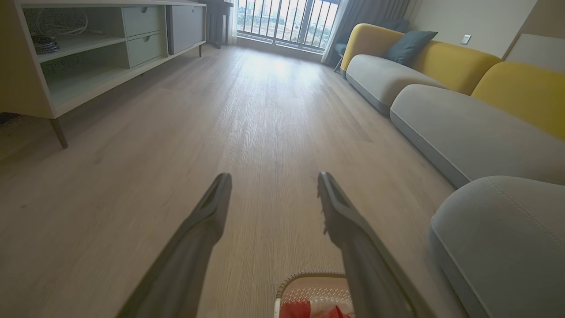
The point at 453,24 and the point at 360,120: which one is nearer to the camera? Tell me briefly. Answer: The point at 360,120, by the look of it.
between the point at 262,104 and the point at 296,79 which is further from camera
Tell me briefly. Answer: The point at 296,79, I'd say.
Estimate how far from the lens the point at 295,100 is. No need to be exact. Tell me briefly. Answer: 1.8 metres, roughly.
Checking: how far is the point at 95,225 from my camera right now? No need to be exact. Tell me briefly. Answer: About 0.6 metres from the camera.
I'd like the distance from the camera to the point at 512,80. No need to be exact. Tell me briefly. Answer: Looks like 1.3 metres.
